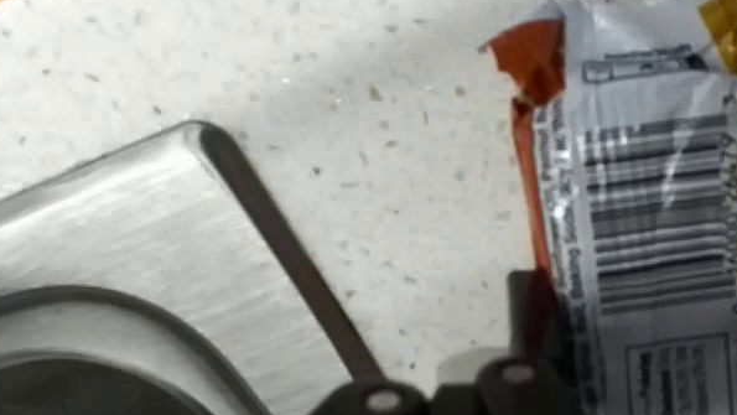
Quick one: the wrapped snack bar located at (658, 254) or the surface at (466, 195), which is farther out from the camera? Answer: The surface at (466, 195)
Need depth of the surface at (463, 312) from the camera. Answer: Roughly 0.227 m
Relative to the camera, is the surface at (346, 404) farther off than the surface at (488, 63)? Reply YES or NO. Answer: NO
If you measured straight from the surface at (463, 312) to the wrapped snack bar located at (658, 254) with a ruler, what would you get? Answer: Roughly 0.089 m
distance from camera to the surface at (247, 105)? Answer: Roughly 0.223 m
what is distance of the surface at (281, 15) to the camera Answer: Roughly 0.214 m
Report the depth value at the surface at (307, 208). Answer: Roughly 0.227 m
